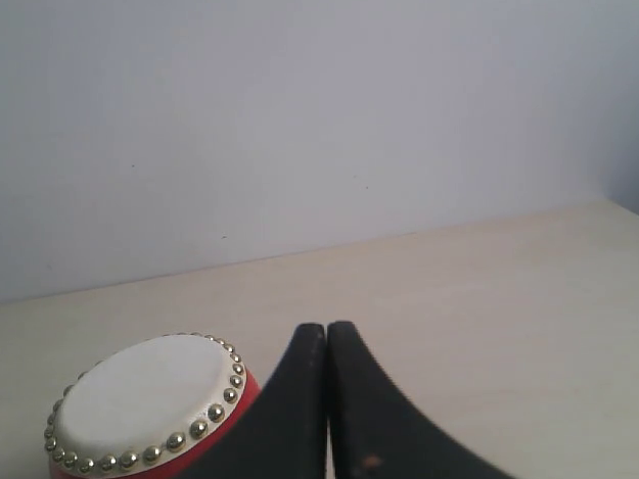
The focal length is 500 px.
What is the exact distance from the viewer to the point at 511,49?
632 millimetres

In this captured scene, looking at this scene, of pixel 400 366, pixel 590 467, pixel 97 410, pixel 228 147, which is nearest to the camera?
pixel 97 410

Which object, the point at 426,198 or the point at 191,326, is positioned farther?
the point at 426,198

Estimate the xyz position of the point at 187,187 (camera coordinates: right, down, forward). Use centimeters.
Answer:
(-17.8, -7.1, 67.9)

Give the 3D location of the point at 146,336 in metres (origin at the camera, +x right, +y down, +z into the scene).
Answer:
(-0.195, 0.109, 0.576)

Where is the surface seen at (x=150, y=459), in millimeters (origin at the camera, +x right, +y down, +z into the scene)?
(-92, 119, 281)

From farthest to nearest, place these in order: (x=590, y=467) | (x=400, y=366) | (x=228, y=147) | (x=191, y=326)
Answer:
(x=228, y=147)
(x=191, y=326)
(x=400, y=366)
(x=590, y=467)

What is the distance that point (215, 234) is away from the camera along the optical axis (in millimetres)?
713

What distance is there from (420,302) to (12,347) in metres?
0.47

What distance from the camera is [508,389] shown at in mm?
424

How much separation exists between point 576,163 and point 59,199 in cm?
70.7

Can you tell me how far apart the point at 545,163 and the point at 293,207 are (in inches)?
14.03

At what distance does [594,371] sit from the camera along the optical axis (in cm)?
43.2

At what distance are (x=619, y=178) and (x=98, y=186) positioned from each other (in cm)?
72.3

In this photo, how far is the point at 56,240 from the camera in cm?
69.8

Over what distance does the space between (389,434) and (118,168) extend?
25.91 inches

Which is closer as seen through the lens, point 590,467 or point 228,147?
point 590,467

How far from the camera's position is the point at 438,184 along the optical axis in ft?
2.32

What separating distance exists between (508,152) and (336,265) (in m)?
0.28

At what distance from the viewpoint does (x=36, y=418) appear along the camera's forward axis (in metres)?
0.47

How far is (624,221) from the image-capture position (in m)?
0.67

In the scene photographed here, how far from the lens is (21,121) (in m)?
0.62

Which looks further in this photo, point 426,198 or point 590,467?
point 426,198
